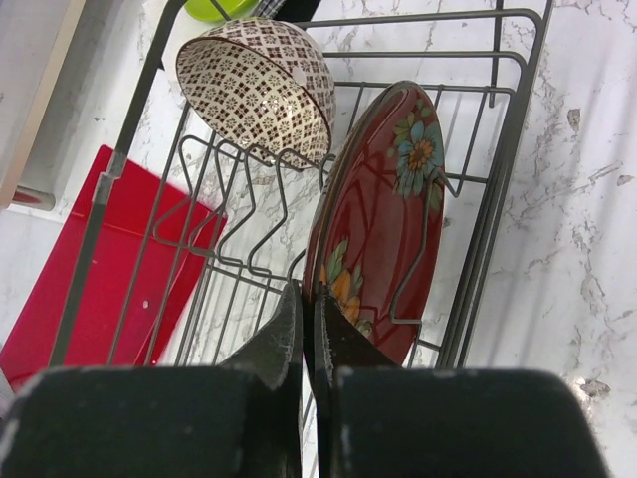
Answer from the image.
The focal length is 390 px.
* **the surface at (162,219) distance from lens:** 39 centimeters
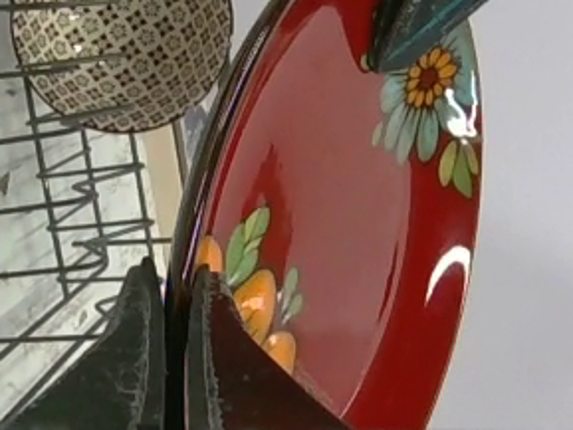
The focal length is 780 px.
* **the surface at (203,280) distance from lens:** 13 centimeters
